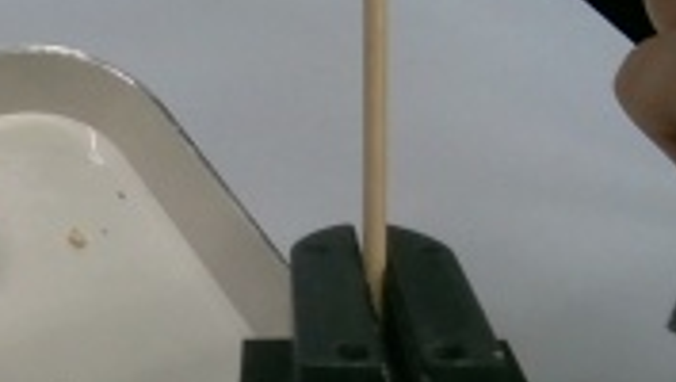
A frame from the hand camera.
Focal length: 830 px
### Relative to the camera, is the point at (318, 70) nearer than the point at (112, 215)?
No.

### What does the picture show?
A dark gripper holds a thin wooden stick upright beside a pale tray with a few crumbs in it, over a plain grey surface.

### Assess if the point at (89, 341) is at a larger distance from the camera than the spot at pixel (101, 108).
No.

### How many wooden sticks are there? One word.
One

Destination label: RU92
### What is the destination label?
The destination label is RU92.

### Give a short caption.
Gripper holding a thin wooden stick

